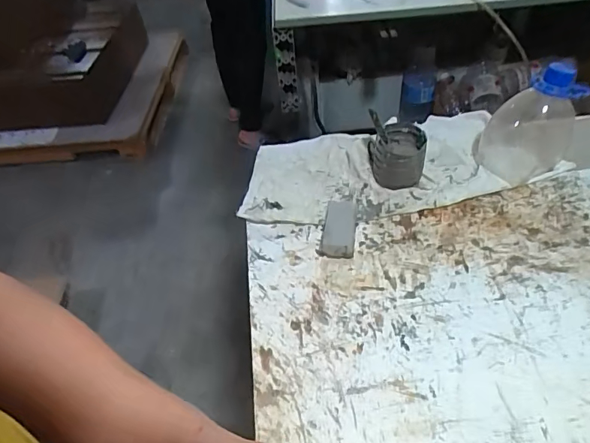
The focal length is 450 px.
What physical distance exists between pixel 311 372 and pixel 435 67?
1332 mm

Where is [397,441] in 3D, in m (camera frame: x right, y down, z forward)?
(0.085, 0.183, 0.370)

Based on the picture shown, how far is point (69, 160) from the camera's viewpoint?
257.3cm

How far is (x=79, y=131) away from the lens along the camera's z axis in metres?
2.564

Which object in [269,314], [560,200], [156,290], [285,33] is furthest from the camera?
[156,290]

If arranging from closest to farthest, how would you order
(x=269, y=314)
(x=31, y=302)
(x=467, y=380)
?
1. (x=31, y=302)
2. (x=467, y=380)
3. (x=269, y=314)

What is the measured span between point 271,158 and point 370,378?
37.1 cm

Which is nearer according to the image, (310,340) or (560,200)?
(310,340)

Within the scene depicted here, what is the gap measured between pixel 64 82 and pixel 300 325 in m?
2.638

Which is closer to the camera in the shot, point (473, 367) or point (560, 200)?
point (473, 367)

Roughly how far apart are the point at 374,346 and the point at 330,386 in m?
0.059

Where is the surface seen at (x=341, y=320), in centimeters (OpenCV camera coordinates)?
(4.8, 10.0, 45.3)

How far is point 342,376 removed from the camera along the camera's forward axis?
41.1 cm

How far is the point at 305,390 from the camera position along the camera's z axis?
0.406 m

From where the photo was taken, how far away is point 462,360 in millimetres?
414

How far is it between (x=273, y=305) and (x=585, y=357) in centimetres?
29.8

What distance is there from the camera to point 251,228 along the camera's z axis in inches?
21.84

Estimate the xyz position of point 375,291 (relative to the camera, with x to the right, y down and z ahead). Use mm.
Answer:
(86, 74, 473)

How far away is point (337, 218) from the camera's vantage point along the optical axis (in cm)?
52.3

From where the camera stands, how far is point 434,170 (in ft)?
2.003

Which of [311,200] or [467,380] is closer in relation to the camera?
[467,380]

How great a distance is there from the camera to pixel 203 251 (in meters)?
2.097

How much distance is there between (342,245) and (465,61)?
3.917 feet
